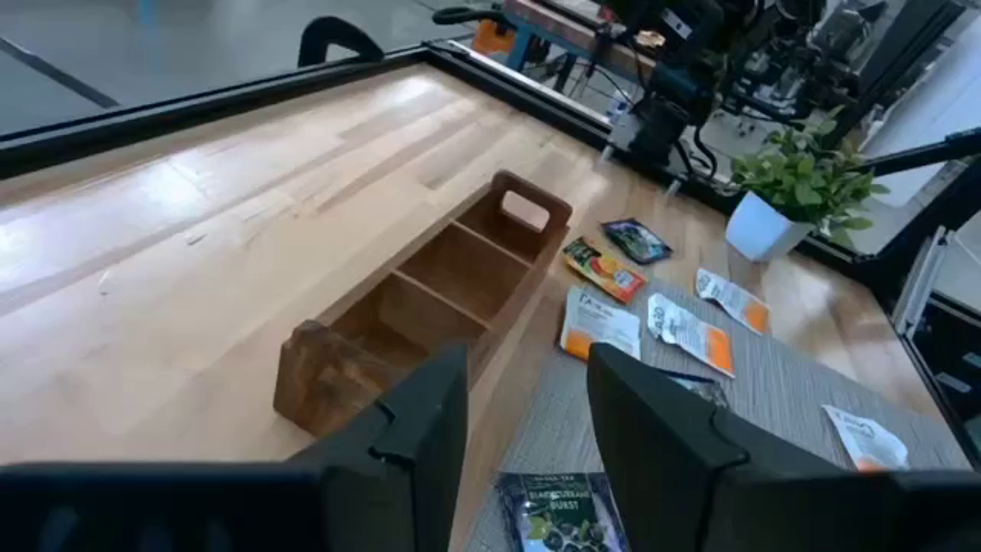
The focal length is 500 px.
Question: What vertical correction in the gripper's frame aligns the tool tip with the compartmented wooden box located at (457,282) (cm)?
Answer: Down: 7.0 centimetres

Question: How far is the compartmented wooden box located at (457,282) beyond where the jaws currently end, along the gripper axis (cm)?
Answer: 24.3 centimetres

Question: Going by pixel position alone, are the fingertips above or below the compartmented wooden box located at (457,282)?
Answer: Below

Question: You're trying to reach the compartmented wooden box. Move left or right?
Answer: Left

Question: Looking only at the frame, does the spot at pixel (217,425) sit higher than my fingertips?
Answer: No

